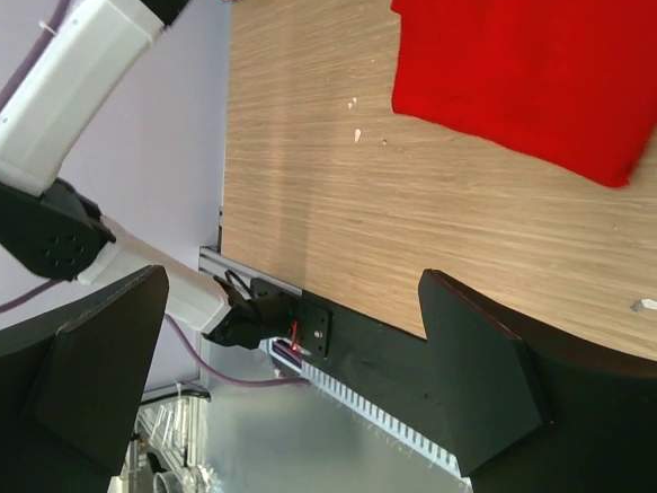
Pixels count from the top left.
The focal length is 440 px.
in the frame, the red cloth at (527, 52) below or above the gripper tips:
Above.
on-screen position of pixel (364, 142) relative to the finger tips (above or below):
Above.
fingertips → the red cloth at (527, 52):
33 centimeters.
